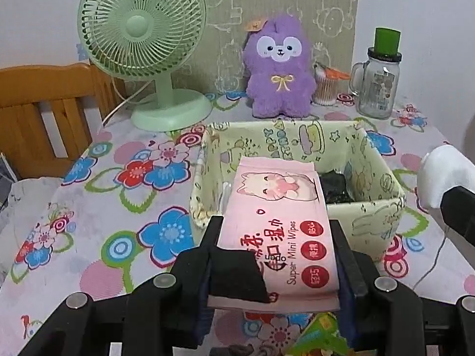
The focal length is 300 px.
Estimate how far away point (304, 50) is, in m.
0.599
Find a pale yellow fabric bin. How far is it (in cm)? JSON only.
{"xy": [372, 210], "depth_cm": 25.3}
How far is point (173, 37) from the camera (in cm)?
43.2
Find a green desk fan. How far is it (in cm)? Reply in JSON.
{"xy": [143, 27], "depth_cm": 40.0}
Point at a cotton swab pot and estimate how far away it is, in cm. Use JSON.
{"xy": [326, 88], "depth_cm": 63.9}
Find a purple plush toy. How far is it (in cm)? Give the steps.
Location: (280, 74)
Opposite edges: (249, 70), (310, 64)
Apparent span = √((310 − 249)² + (70 − 64)²) = 61 px
Actual span ≈ 12.7 cm
Depth = focal length × actual span ÷ apparent span = 300 × 12.7 ÷ 61 = 62.5 cm
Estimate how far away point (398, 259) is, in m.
0.311
